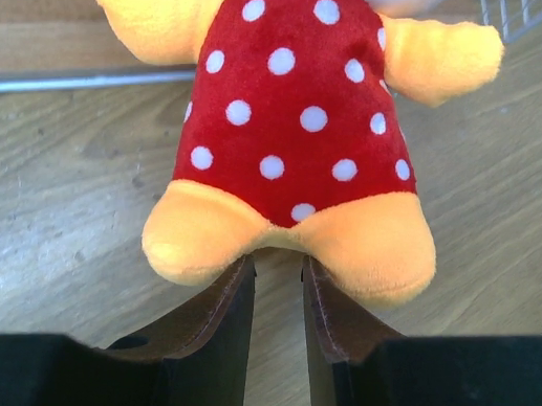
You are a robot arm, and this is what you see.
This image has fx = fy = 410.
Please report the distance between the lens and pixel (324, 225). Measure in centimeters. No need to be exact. 13
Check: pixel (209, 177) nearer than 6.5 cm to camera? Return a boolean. false
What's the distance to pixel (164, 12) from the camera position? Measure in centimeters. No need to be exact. 14
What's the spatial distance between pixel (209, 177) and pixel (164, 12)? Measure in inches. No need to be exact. 2
